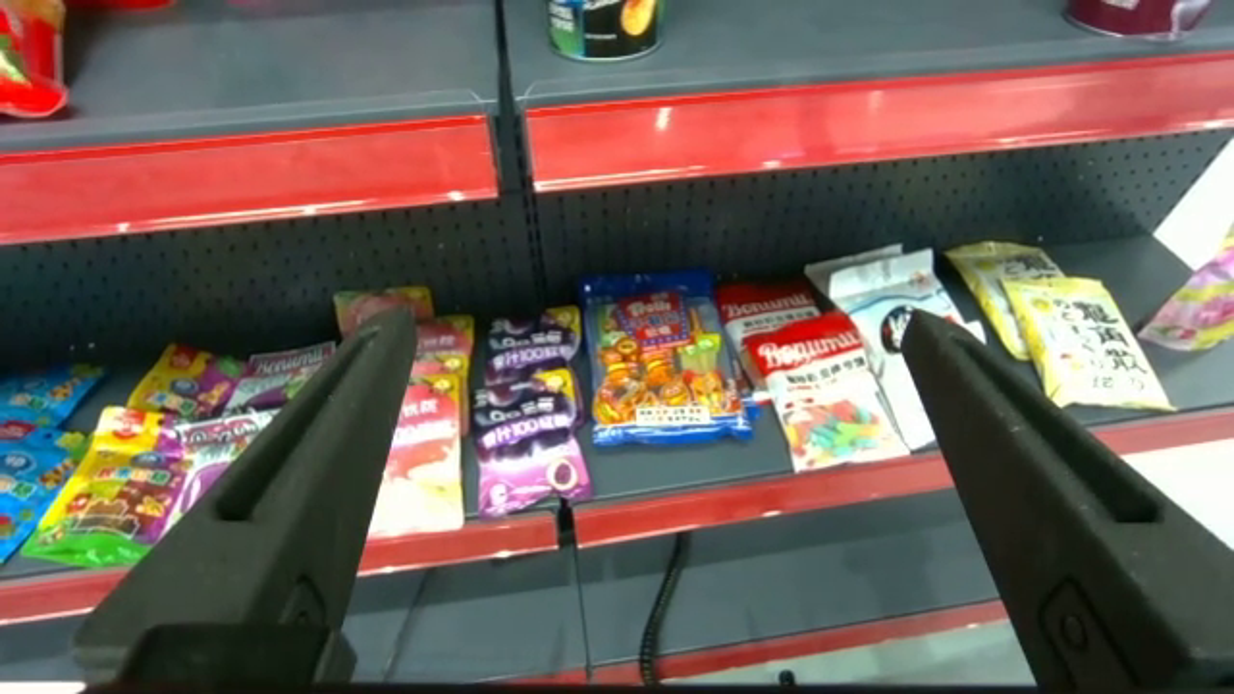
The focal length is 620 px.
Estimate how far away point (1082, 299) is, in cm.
77.1
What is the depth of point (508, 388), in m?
0.694
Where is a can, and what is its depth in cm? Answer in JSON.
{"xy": [602, 29], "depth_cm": 32.3}
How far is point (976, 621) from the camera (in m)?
0.991
